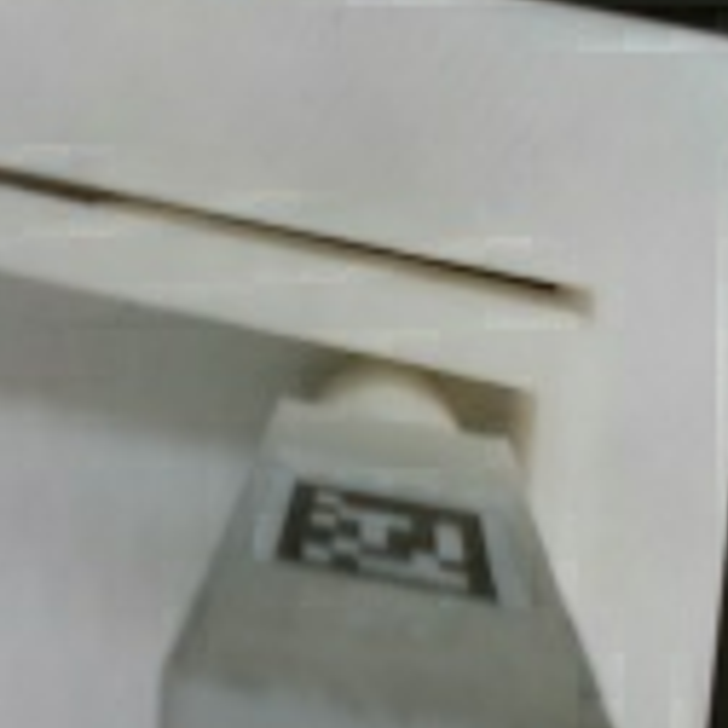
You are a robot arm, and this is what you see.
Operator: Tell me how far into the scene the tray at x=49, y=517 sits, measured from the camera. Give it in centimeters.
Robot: 15.1 centimeters
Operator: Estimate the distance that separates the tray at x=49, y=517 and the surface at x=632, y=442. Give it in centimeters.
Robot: 9.4 centimeters
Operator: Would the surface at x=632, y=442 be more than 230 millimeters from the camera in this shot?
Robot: no
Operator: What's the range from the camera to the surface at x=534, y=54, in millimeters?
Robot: 120 millimeters
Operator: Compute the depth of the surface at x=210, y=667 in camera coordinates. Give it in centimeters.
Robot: 6.3 centimeters
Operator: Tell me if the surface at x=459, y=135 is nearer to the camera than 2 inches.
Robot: no
